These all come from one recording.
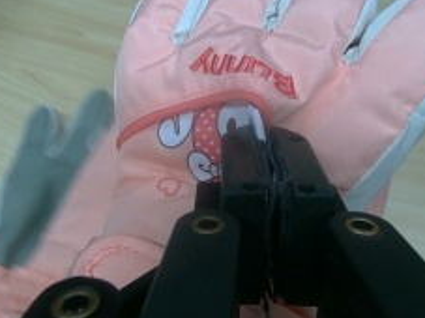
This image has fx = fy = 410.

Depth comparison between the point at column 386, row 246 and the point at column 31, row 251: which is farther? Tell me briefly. Probably the point at column 31, row 251.
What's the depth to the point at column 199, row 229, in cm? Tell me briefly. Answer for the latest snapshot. It's about 7.2 cm away.
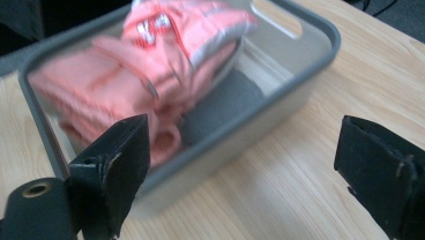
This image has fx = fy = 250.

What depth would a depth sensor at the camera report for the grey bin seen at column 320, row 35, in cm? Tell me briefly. It's roughly 24.8 cm from the lens.
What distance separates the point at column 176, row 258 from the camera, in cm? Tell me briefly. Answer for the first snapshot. It's roughly 6.3 cm from the lens.
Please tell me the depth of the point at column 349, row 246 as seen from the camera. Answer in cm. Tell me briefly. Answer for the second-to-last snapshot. Roughly 6.7 cm from the viewpoint.
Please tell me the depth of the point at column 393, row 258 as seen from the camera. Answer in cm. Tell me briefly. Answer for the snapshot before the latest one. It's roughly 6.3 cm from the lens.
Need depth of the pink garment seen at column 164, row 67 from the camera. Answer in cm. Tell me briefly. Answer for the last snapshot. Around 18.0 cm.
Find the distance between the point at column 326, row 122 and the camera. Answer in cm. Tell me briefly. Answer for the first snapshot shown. I'd say 11.9 cm.
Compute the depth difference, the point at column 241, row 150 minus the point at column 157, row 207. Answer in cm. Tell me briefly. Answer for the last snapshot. 3.9 cm, approximately.
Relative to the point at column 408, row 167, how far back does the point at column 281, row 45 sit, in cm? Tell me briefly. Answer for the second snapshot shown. Roughly 24.1 cm farther from the camera.
